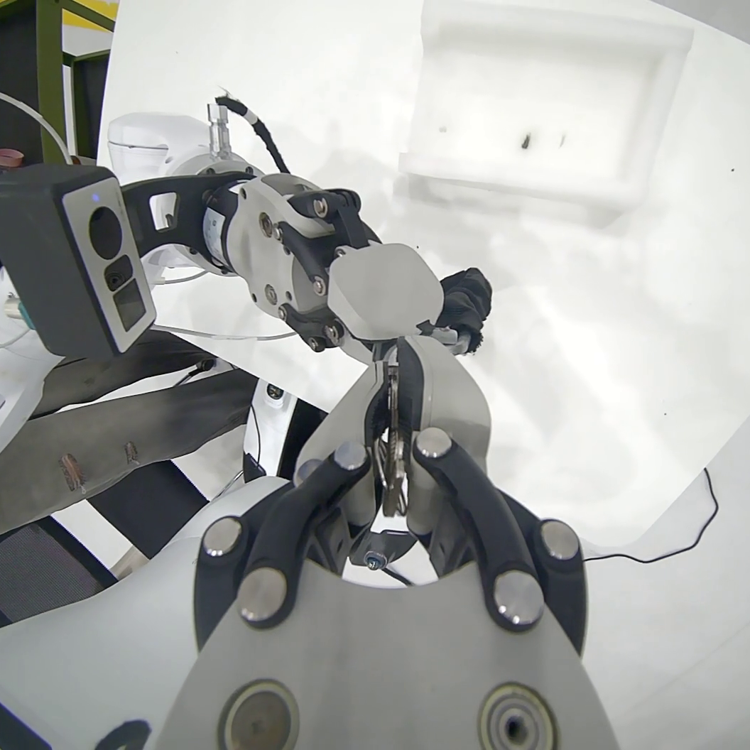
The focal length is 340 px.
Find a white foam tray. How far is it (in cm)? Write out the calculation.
Pixel: (544, 121)
Opposite edges: (533, 195), (560, 11)
Span in the image = sqrt((560 - 533)^2 + (195 - 11)^2) = 186 px
True span: about 18.4 cm
Depth = focal length * true span / span in the image = 340 * 18.4 / 186 = 33.6 cm
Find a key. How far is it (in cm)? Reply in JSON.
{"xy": [391, 417], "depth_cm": 11.6}
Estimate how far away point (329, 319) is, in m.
0.183
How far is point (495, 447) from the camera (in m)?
0.484
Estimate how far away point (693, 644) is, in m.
1.197
